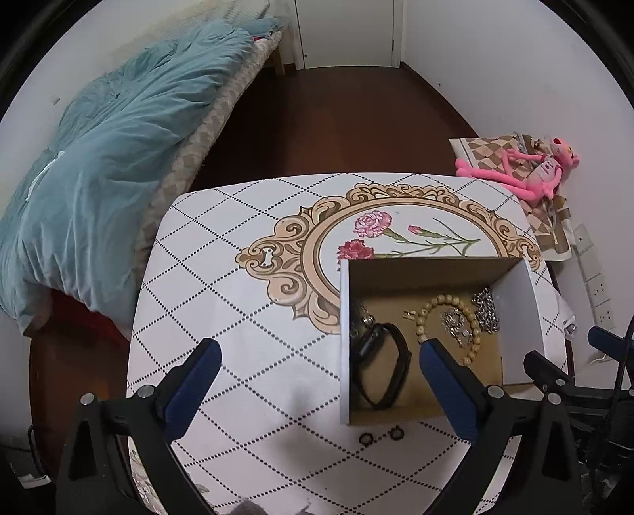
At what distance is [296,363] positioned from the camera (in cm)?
21.9

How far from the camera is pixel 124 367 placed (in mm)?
646

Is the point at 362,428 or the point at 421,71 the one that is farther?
the point at 421,71

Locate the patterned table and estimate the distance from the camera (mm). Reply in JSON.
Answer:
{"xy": [246, 317], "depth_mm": 243}

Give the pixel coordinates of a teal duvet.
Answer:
(99, 170)

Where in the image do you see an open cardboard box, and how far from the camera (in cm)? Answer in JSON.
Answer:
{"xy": [515, 317], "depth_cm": 17.8}

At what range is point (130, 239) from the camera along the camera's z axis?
0.267 meters

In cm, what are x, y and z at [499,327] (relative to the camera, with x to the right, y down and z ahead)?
(19.6, 6.3, 20.5)

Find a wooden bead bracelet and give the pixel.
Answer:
(423,315)

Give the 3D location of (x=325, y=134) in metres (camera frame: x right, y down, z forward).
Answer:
(0.032, -0.671, 1.081)

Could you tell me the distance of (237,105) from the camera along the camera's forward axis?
1.354 m

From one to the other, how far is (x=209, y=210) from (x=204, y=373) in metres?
0.277

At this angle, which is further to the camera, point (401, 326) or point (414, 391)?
point (401, 326)

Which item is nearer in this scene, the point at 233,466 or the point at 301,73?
the point at 233,466

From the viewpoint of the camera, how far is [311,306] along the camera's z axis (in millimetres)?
243

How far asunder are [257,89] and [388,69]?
1.178 meters

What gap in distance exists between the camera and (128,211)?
256mm

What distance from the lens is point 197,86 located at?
0.395 m

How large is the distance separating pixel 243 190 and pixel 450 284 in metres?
0.291

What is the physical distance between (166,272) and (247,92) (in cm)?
185.3

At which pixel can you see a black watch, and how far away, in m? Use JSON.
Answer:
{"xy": [382, 365], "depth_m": 0.209}

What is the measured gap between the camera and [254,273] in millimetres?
265
